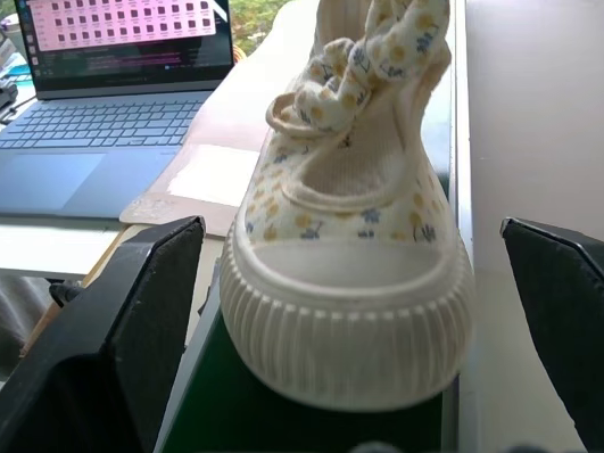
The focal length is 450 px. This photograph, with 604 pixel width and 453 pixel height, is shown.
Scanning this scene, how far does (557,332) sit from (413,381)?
0.03 metres

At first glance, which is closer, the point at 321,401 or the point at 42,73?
the point at 321,401

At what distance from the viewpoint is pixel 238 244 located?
11.4 cm

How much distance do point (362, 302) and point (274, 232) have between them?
0.096 ft

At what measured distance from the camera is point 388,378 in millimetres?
94

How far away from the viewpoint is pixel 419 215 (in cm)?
10.6

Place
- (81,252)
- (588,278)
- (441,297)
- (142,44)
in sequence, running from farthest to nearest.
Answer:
(142,44)
(81,252)
(441,297)
(588,278)

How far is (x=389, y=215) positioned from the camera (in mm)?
106

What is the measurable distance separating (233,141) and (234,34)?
26.1 cm

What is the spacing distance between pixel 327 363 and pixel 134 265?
0.04 m

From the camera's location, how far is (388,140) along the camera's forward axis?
0.374ft

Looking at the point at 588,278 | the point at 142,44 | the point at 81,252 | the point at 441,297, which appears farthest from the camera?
the point at 142,44

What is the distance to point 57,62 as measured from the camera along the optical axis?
0.56m

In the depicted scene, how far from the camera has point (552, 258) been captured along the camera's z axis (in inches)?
3.28

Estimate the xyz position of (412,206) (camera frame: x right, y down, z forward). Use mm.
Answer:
(27, -5, 107)

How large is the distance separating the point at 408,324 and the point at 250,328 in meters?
0.04

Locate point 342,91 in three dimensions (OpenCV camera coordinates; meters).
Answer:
(0.010, -0.033, 0.109)

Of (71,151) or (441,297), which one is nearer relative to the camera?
(441,297)

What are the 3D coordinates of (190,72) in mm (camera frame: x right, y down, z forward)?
(-131, -182, 526)

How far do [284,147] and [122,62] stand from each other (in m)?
0.50

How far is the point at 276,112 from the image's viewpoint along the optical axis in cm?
13.0

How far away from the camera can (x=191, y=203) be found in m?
0.29

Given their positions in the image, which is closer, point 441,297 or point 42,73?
point 441,297
